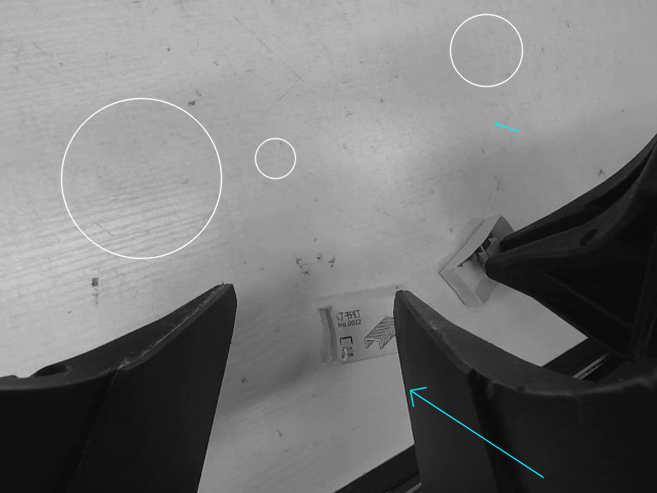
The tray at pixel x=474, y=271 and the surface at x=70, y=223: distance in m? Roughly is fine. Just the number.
0.21
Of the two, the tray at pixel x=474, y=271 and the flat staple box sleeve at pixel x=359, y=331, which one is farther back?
tray
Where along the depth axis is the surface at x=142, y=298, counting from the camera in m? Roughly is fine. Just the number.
0.19
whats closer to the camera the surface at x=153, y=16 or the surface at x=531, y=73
surface at x=153, y=16
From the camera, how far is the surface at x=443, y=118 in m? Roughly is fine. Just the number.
0.25
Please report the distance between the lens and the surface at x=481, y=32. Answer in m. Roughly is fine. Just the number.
0.27
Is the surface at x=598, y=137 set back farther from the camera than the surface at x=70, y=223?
Yes.
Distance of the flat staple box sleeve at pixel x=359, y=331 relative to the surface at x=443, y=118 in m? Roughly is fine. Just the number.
0.15
